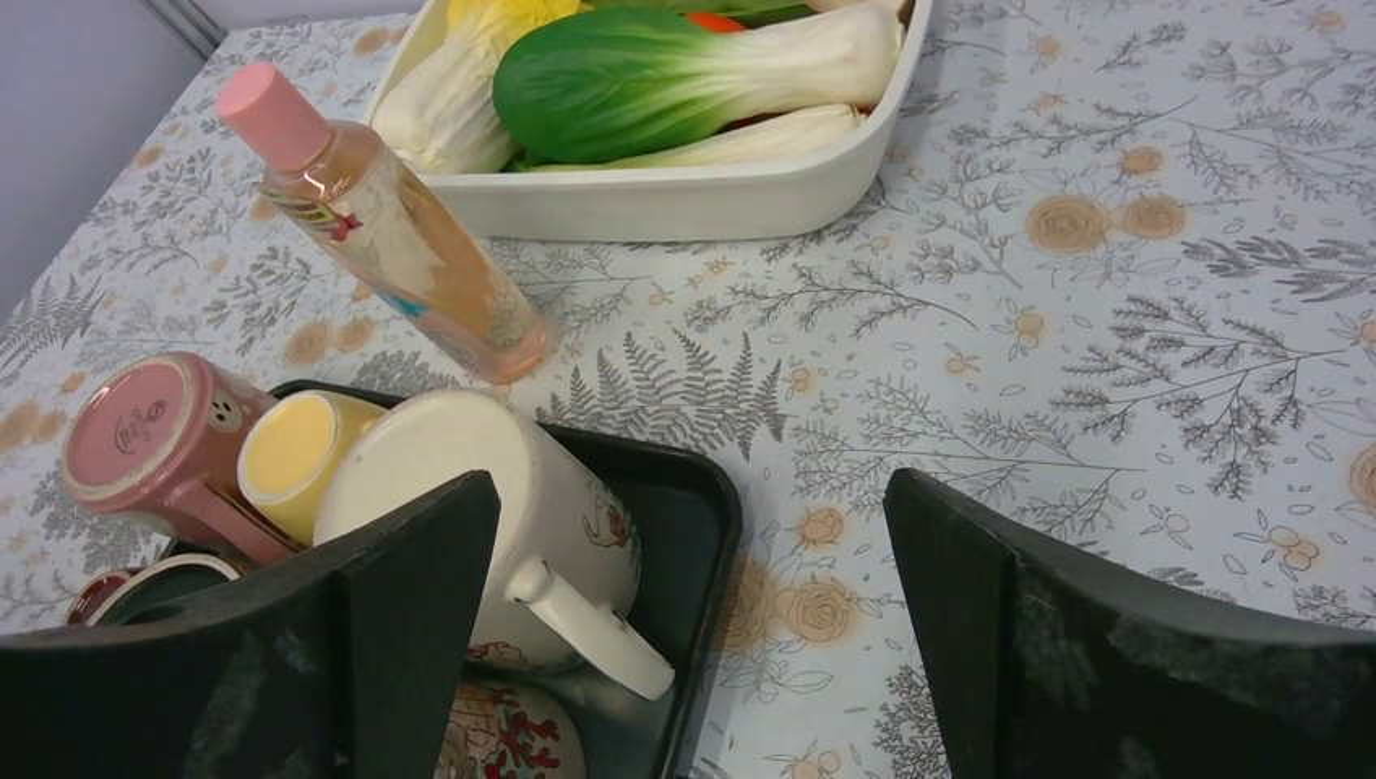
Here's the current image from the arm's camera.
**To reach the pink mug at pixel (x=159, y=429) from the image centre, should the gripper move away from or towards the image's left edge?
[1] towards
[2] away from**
[1]

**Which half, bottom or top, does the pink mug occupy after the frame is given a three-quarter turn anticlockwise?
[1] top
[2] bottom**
[1]

